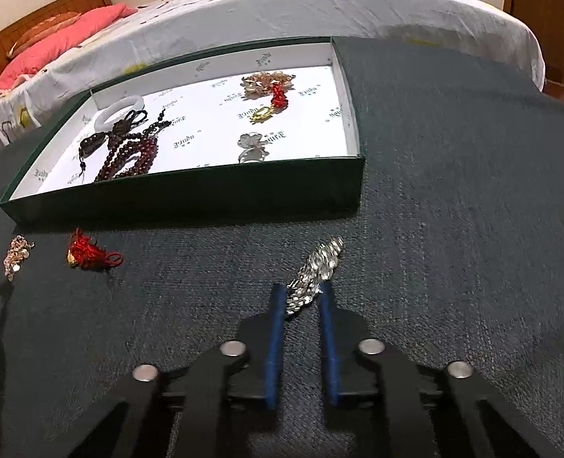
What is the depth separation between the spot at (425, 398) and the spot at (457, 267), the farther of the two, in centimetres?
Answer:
6.4 centimeters
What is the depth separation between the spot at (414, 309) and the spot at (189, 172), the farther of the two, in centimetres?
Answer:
2.5 centimeters
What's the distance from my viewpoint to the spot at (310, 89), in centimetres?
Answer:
24.5 centimeters
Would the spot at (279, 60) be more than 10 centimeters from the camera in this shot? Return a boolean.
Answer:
True
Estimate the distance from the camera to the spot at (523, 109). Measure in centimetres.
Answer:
20.0 centimeters
